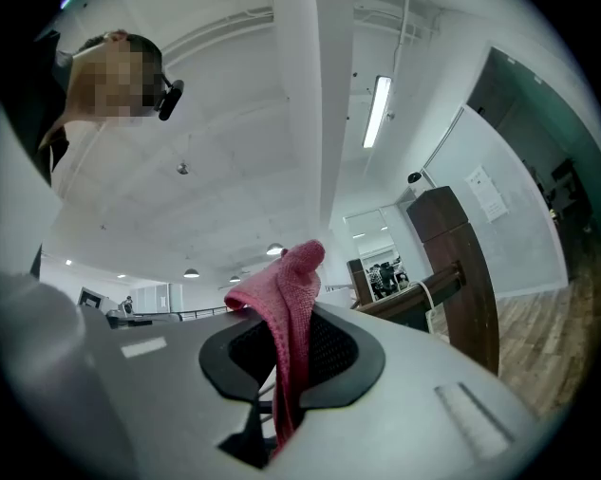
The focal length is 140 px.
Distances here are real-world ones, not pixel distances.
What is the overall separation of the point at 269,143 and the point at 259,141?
0.18 meters

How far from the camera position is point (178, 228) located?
10.920 ft

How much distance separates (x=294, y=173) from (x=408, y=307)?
10.409 feet

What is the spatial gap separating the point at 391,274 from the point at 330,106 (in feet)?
13.24

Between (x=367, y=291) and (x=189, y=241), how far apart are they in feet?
16.61

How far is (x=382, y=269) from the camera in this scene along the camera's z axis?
347.5 cm

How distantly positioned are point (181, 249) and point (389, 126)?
6.66 metres

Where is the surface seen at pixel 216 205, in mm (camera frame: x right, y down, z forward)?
(-2052, -841, 3149)

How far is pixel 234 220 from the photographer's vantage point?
3.84 metres

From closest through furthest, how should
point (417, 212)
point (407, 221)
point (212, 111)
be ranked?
point (417, 212) → point (212, 111) → point (407, 221)

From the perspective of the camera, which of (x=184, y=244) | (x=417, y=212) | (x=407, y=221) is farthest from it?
(x=184, y=244)

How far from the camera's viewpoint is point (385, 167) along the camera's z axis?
8.643 ft

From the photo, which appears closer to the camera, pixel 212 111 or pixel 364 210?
pixel 212 111

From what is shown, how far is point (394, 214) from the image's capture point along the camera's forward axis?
109.11 inches

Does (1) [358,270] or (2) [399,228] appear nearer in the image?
(1) [358,270]

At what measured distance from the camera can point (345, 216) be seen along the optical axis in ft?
9.37

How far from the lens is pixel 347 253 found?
2.60 m

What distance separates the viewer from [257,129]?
1876 millimetres

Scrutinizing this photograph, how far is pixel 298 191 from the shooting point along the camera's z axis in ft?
11.57

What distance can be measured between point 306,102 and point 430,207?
1.26 meters

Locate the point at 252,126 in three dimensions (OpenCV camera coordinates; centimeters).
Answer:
(-75.4, -177.0, 179.8)

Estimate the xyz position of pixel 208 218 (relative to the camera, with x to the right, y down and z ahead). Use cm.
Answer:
(-248.5, -56.2, 343.1)
